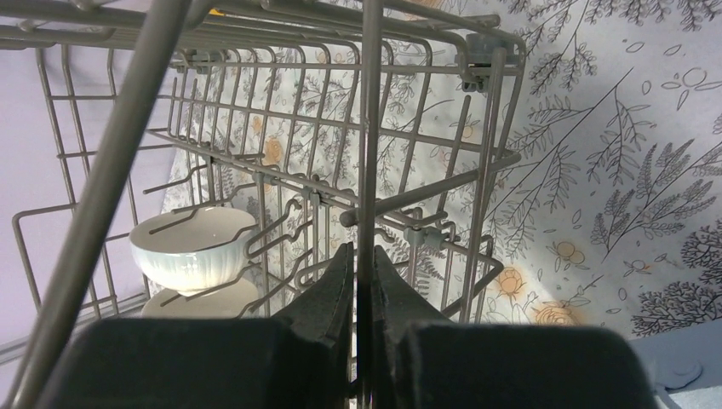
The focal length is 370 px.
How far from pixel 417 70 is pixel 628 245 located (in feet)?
0.524

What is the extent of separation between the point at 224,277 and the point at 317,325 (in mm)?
301

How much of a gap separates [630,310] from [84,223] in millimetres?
254

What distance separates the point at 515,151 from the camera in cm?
22.8

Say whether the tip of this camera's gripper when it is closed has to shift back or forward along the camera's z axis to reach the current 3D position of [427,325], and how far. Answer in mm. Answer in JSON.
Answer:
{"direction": "back", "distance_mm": 115}

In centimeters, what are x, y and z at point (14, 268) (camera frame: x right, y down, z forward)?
(-54.3, 9.3, 56.6)

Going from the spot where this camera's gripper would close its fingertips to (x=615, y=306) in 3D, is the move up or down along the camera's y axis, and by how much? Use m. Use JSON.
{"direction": "down", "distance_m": 0.039}

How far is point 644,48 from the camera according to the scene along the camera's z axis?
17.9 centimetres

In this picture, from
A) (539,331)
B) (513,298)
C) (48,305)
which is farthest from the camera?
(513,298)

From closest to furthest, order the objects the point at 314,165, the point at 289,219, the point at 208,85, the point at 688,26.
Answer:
the point at 688,26, the point at 314,165, the point at 289,219, the point at 208,85

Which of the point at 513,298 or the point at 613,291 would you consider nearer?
the point at 613,291

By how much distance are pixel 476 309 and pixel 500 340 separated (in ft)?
0.854

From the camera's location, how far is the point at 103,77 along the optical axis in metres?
0.418

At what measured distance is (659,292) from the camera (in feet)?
0.645

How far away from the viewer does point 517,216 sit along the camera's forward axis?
24.0 cm

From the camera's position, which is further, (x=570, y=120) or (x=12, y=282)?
(x=12, y=282)

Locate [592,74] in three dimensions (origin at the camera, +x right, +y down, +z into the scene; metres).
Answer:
(0.122, -0.072, 0.195)

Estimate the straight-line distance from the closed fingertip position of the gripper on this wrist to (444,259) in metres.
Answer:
0.151

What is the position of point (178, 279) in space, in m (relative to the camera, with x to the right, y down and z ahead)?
(-0.167, 0.064, 0.329)

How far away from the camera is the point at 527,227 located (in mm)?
237

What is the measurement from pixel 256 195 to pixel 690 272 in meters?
0.386

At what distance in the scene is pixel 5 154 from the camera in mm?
421

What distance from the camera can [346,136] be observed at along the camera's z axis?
31.9 cm

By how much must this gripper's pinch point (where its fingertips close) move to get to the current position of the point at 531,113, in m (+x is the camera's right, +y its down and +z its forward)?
(0.101, -0.075, 0.071)

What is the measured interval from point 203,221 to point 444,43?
0.918 feet

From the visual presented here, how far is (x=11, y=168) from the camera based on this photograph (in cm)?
43.7

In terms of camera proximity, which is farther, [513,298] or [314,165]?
[314,165]
